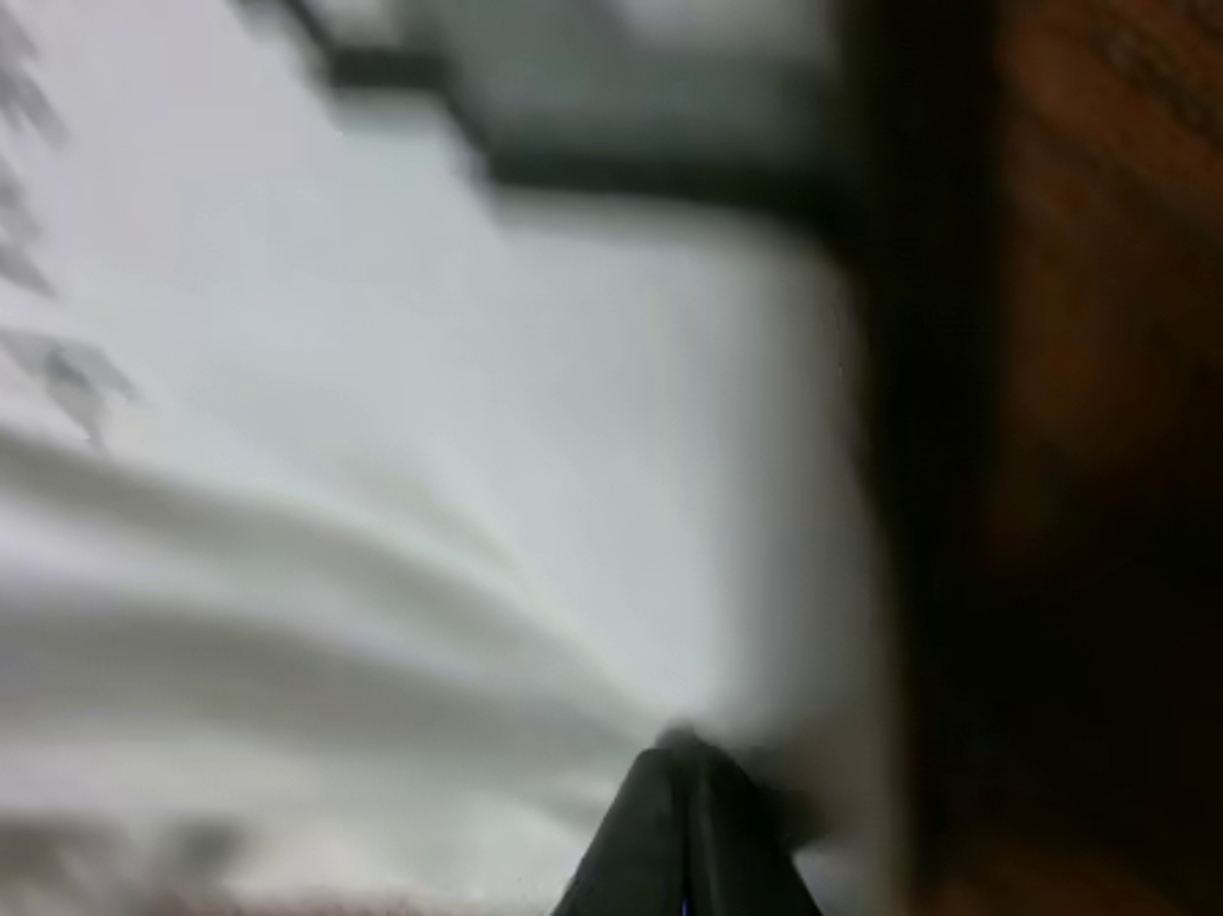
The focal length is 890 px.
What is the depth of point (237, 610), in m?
0.110
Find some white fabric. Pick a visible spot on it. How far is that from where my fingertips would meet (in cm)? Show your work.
Where the fingertips would meet: pixel (683, 816), depth ≈ 9.5 cm
White fabric: pixel (305, 585), depth ≈ 10.7 cm
Forward = object depth - fingertip depth = 10.7 - 9.5 = 1.2 cm
Right of the fingertips ≈ -4.6 cm
Down from the fingertips ≈ -2.3 cm
Distance = √(forward² + right² + down²) = √(1.2² + (-4.6)² + (-2.3)²) = 5.3 cm
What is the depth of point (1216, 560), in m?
0.083
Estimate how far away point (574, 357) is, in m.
0.091
